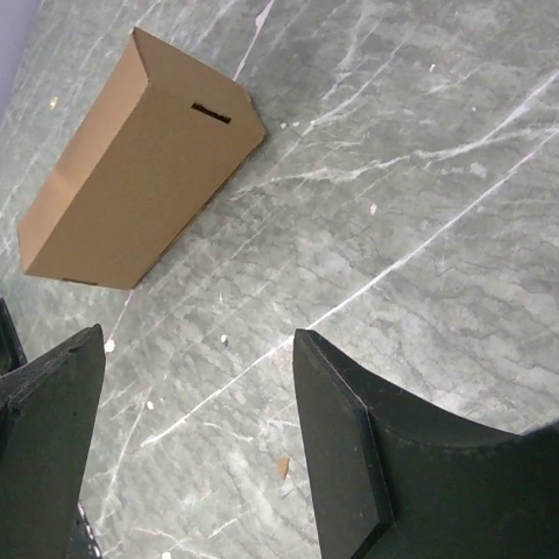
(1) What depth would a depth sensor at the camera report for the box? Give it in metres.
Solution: 0.301
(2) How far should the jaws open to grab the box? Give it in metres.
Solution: 0.099
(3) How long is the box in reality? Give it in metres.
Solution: 0.182
